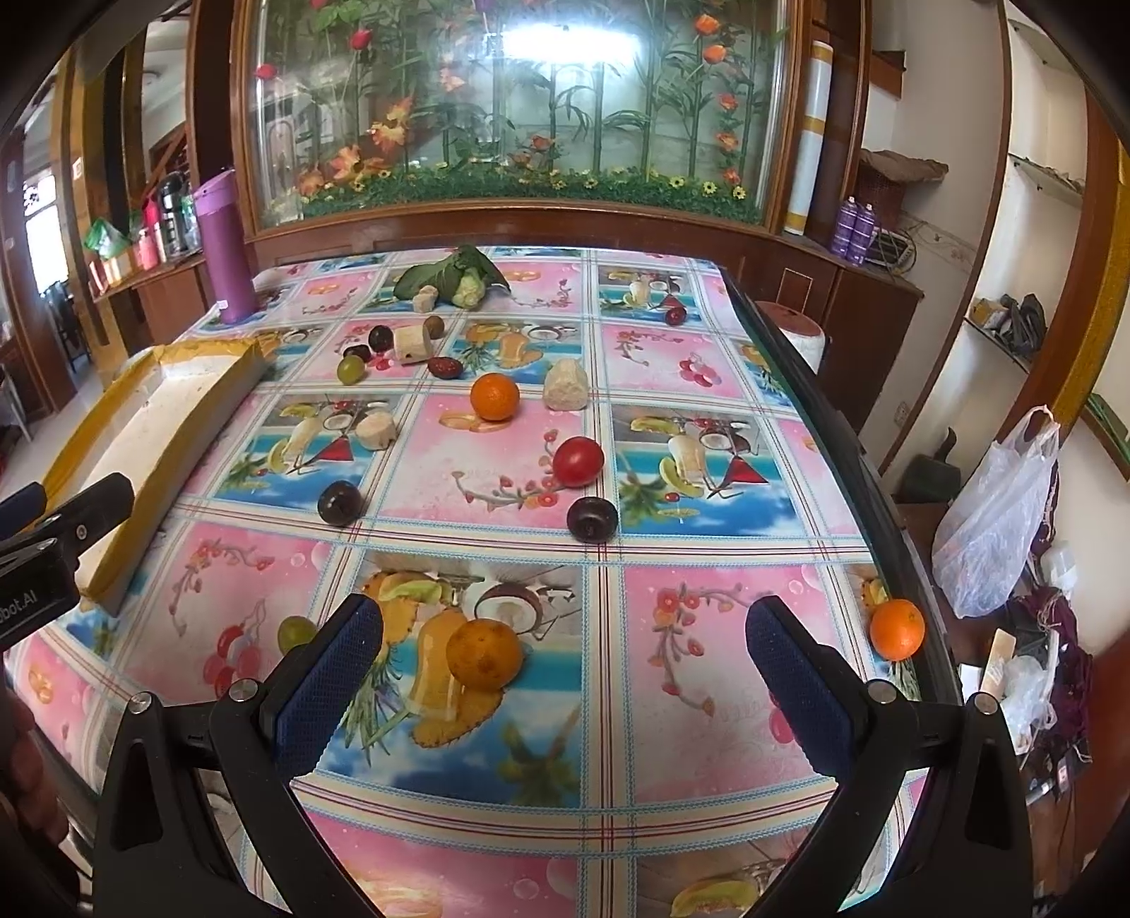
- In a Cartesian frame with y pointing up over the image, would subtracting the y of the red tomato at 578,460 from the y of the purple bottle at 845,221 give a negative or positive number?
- positive
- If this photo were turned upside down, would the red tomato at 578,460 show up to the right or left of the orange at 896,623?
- right
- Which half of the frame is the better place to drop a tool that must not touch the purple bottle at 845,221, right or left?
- left
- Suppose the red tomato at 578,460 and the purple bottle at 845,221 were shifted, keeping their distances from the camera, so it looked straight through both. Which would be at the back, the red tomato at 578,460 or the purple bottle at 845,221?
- the purple bottle
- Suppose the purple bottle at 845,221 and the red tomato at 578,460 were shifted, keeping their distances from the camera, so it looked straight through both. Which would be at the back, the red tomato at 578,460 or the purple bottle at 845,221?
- the purple bottle
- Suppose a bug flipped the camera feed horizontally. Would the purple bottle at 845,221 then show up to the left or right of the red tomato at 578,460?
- left
